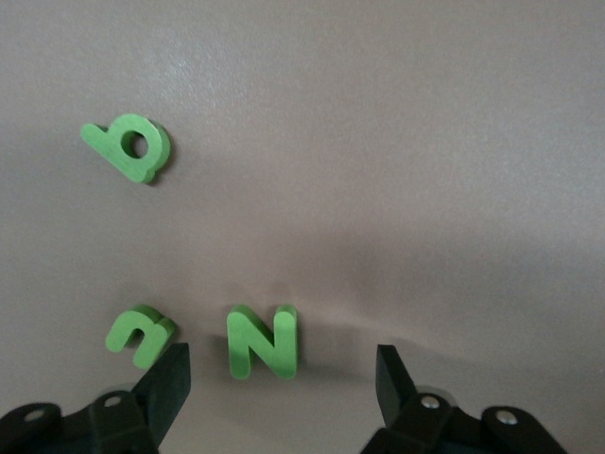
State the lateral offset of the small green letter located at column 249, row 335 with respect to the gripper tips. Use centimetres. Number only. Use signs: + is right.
-1.4
